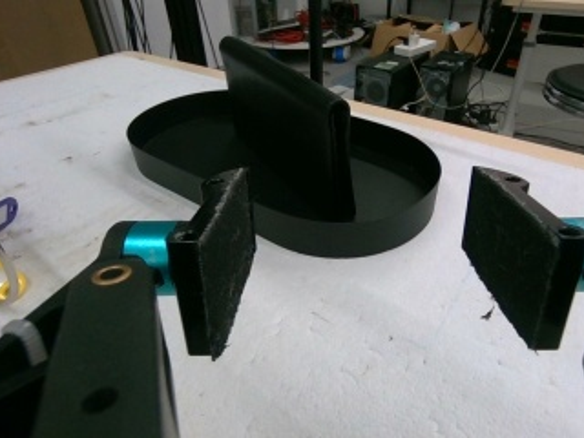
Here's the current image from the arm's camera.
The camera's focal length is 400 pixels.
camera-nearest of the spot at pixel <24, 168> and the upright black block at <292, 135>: The upright black block at <292, 135>.
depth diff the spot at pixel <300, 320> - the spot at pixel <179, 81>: -14.1 inches.
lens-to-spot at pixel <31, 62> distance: 69.3 inches.
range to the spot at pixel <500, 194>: 3.5 inches.
